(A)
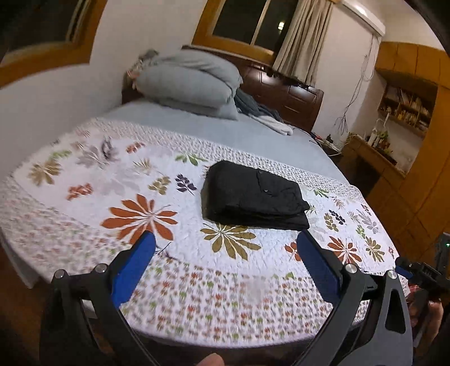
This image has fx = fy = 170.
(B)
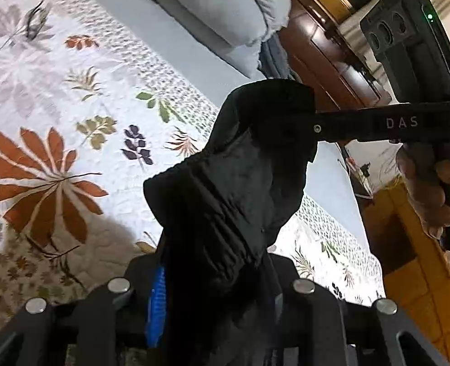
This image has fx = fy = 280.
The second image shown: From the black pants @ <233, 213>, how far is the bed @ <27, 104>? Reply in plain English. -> Straight line: 34.7 centimetres.
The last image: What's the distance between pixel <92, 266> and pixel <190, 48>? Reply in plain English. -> Straight line: 88.9 centimetres.
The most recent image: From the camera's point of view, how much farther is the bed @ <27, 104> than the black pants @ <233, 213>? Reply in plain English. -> The bed @ <27, 104> sits 18.3 centimetres further back.
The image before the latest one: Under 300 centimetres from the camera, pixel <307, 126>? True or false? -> true
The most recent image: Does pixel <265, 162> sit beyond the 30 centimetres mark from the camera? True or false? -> false
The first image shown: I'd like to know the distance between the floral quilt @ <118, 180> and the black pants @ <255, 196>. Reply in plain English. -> 39.3 centimetres or so.
